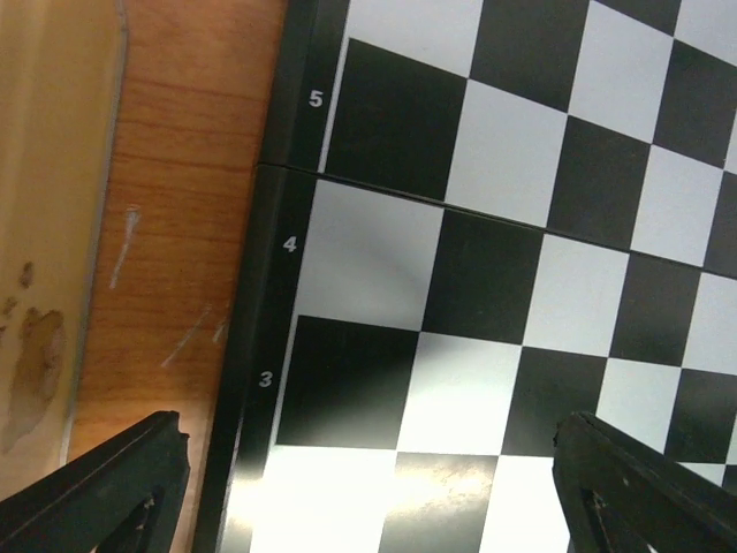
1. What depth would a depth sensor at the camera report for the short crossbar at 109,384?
The camera can't see the short crossbar from here.
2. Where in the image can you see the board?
495,230
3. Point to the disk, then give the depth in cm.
I'd need a view that shows the disk, and this one doesn't.
